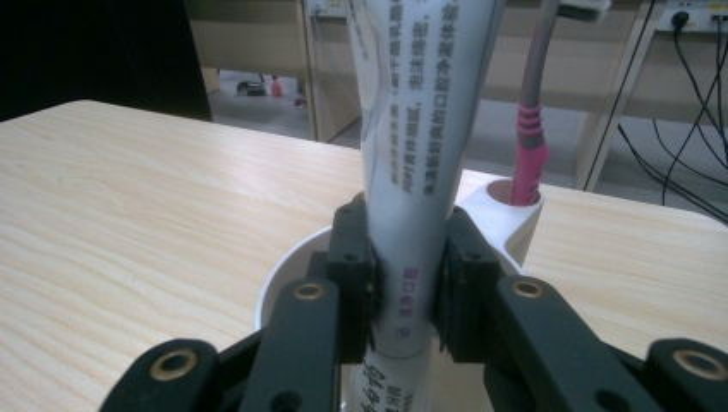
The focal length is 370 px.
What distance separates the point at (x=220, y=222) from the small side holder at (x=512, y=220)? about 23.6 cm
How much distance separates the camera from the white toothpaste tube at (x=412, y=162)? about 6.7 cm
Does the camera see the toothbrush at (x=533, y=129) from a shorter distance than the point at (x=222, y=88)? (Y/N) Y
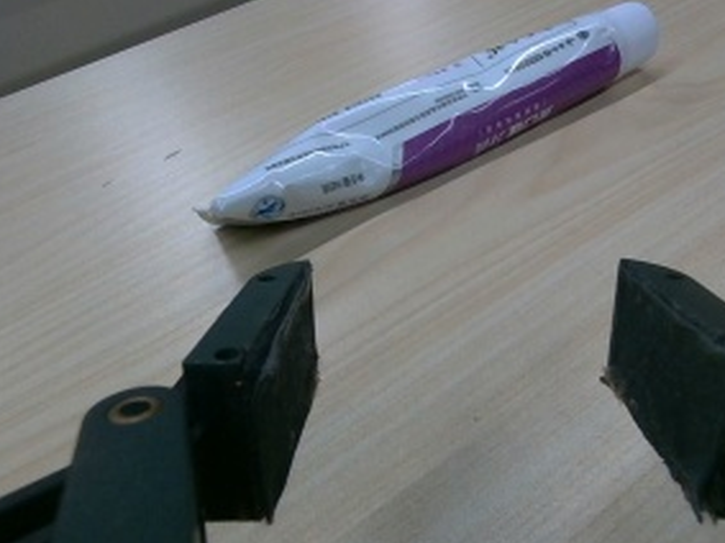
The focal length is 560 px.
What distance separates the point at (x=52, y=55) from the point at (x=198, y=295)? about 148.7 cm
How much distance separates the camera from the point at (x=108, y=254)? about 22.7 cm
Does the camera see the tube at (x=441, y=111) from a shorter distance than the point at (x=52, y=55)? (Y/N) Y
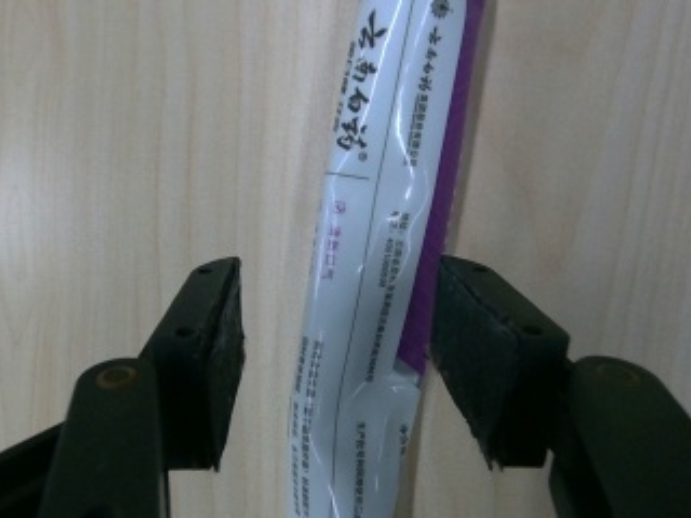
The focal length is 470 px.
What distance separates the point at (x=556, y=72) from the tube at (x=385, y=216)? about 6.3 cm
How much distance separates the camera from the tube at (x=385, y=216)? about 11.9 cm
Does the camera see the point at (x=122, y=348) from a shorter distance than the point at (x=640, y=335)? (Y/N) N
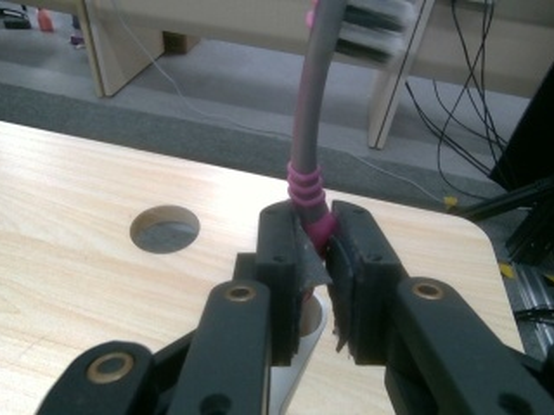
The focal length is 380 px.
What distance separates the point at (x=12, y=239) from the toothbrush at (x=309, y=147)? about 25.1 cm
How much distance separates the camera from the toothbrush at (x=309, y=147)? about 8.9 cm
Does the camera see the point at (x=54, y=75) from a shorter distance than the point at (x=12, y=239)? (Y/N) N
